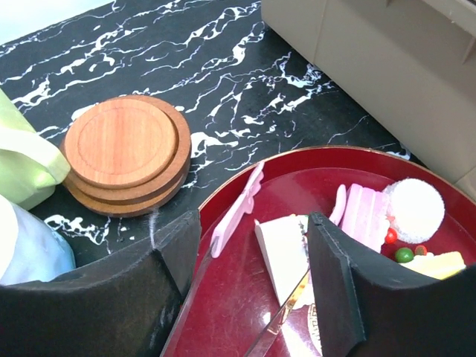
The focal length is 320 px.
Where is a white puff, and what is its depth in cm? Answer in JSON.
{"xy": [417, 206], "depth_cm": 27.4}
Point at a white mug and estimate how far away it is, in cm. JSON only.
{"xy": [10, 251], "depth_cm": 18.2}
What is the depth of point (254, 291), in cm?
26.1
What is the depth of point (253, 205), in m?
0.294
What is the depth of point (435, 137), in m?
0.288
